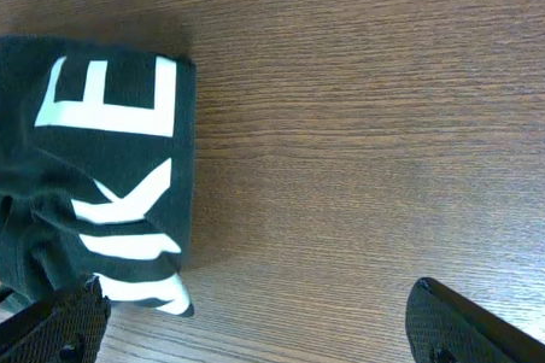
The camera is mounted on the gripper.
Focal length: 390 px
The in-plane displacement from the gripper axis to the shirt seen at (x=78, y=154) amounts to 10.0 centimeters to the left and 2.1 centimeters down.
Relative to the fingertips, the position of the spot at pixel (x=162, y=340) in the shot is lower.
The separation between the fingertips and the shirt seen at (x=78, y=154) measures 16.2 centimeters.
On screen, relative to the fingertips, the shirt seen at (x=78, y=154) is higher.
